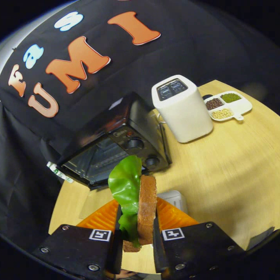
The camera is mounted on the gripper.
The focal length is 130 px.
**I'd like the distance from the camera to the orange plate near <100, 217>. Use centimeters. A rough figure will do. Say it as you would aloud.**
Nine centimetres

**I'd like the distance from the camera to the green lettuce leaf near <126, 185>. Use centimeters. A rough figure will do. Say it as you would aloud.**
Eleven centimetres

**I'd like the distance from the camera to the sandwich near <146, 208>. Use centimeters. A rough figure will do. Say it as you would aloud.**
Nine centimetres

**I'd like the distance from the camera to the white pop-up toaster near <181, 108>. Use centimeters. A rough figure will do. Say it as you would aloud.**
Twenty-eight centimetres

